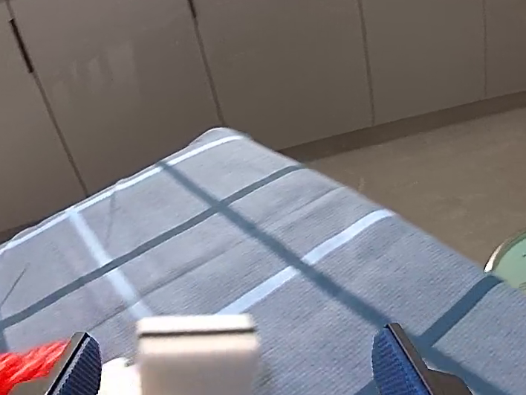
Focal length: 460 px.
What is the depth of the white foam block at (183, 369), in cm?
21.9
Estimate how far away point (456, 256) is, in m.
0.288
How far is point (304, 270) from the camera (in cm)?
31.0
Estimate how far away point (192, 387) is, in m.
0.210
